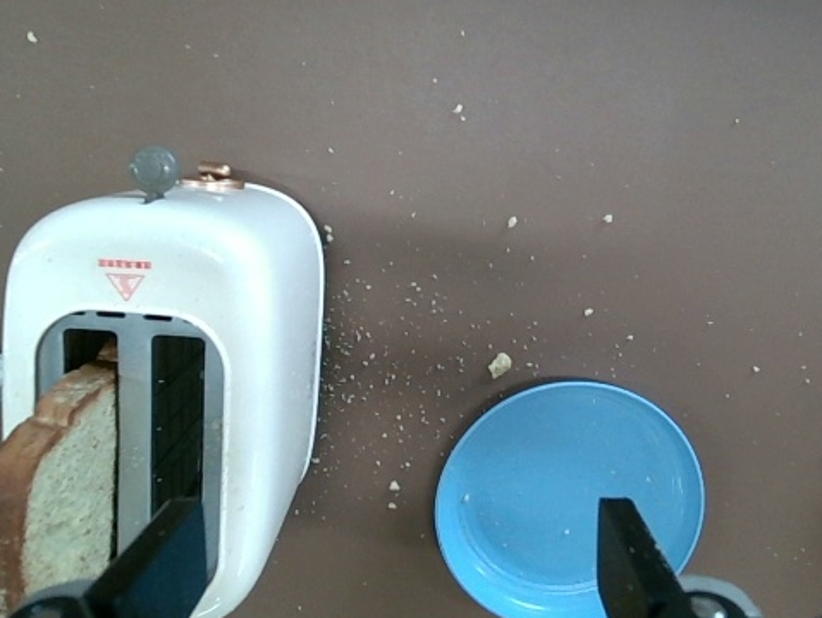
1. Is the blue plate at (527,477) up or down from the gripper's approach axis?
down
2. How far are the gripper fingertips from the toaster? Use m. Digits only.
0.188
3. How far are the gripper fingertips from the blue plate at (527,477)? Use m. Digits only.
0.357
